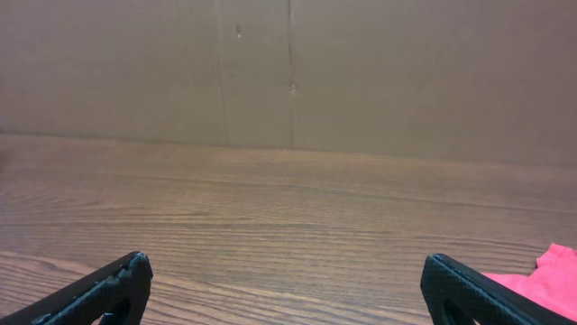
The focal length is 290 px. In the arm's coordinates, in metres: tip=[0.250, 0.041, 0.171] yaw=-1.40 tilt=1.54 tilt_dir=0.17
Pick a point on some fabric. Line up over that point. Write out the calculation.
Fabric: pixel (547, 287)
Where the gripper would land: below the picture
Error right in the picture ≈ 0.268 m
Error up in the picture ≈ 0.144 m
Picture right, in the arm's axes = (cos(yaw), sin(yaw)) = (cos(-1.40), sin(-1.40)) = (0.170, -0.985)
Picture up, in the arm's axes = (-sin(yaw), cos(yaw)) = (0.985, 0.170)
Move = error right × picture right + error up × picture up = 0.268 × (0.170, -0.985) + 0.144 × (0.985, 0.170) = (0.187, -0.239) m
New position = tip + move = (0.250, 0.041) + (0.187, -0.239) = (0.437, -0.198) m
Length of the move = √(0.187² + (-0.239)²) = 0.303 m
Lined up to begin with (within 0.02 m)? 0.303 ≥ 0.02, so no
